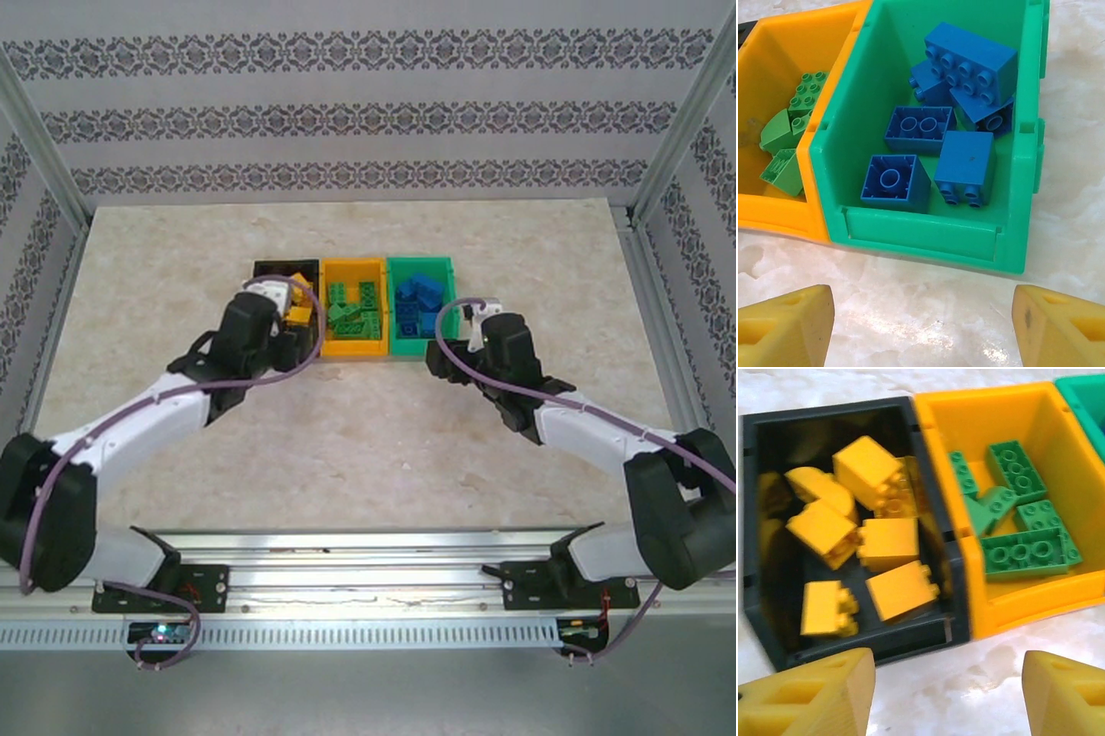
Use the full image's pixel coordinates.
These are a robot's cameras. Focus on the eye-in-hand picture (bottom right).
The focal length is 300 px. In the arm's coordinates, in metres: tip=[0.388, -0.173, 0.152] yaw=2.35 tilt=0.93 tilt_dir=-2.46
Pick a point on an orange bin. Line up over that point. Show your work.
Orange bin: pixel (1043, 598)
Going straight down, the gripper lands at: (923, 687)
Offset right in the image ≈ 0.075 m
Offset up in the image ≈ 0.055 m
Image right, in the arm's axes = (cos(yaw), sin(yaw)) = (cos(2.35), sin(2.35)) = (-0.703, 0.711)
Image up, in the arm's axes = (-sin(yaw), cos(yaw)) = (-0.711, -0.703)
Move = offset right × image right + offset up × image up = 0.075 × (-0.703, 0.711) + 0.055 × (-0.711, -0.703) = (-0.092, 0.015) m
New position = tip + move = (0.388, -0.173) + (-0.092, 0.015) = (0.296, -0.158) m
Distance to move = √((-0.092)² + 0.015²) = 0.093 m
Lined up to begin with (within 0.02 m)? 0.093 ≥ 0.02, so no
